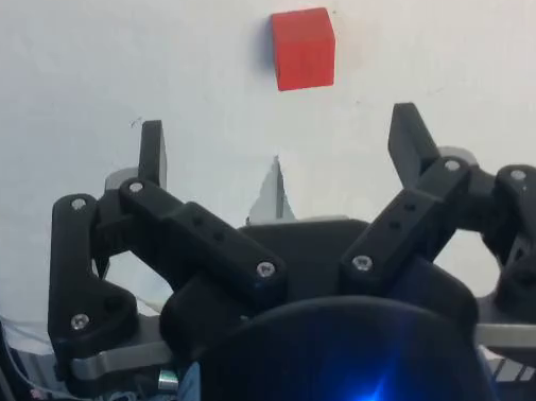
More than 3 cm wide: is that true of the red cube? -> yes
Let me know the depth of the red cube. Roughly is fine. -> 54 cm
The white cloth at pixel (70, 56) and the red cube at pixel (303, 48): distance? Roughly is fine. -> 22 cm
